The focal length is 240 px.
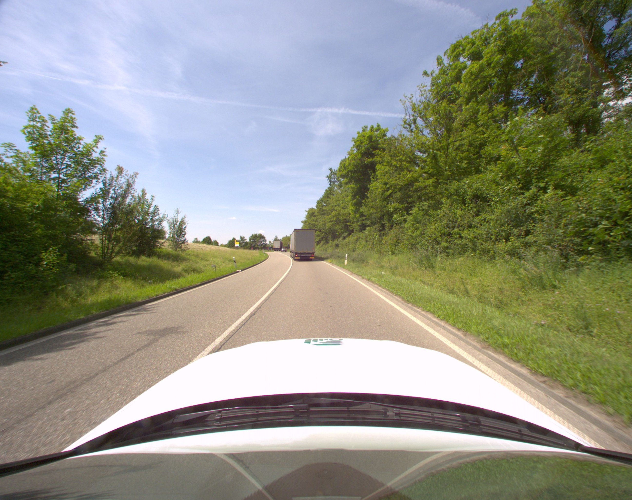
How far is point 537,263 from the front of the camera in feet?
18.4

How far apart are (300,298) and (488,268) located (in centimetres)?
596

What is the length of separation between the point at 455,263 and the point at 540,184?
11.5 feet

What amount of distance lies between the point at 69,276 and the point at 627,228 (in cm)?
1643

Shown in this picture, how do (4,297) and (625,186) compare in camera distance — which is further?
(4,297)

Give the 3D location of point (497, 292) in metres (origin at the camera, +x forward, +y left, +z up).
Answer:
(6.05, -4.52, -1.11)

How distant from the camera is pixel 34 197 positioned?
8.92 m

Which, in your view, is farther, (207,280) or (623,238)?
(207,280)

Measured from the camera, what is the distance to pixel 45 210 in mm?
9520

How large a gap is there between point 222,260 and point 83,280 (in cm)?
1358

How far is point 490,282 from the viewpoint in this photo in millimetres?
6660

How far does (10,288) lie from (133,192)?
8.31m

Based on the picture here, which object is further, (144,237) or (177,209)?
(177,209)

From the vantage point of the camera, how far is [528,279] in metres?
5.78

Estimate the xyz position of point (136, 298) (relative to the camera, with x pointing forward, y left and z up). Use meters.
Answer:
(7.42, 5.78, -1.55)

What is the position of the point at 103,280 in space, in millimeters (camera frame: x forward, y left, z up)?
(10032, 9207, -1331)

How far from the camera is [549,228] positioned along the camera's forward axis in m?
5.92

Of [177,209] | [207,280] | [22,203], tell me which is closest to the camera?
[22,203]

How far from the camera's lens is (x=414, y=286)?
8088 millimetres

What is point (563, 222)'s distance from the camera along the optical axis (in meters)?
5.97

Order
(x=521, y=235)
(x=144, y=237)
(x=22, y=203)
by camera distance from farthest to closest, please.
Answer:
(x=144, y=237) → (x=22, y=203) → (x=521, y=235)

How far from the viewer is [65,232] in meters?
9.78

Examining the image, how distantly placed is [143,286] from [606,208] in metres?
14.0
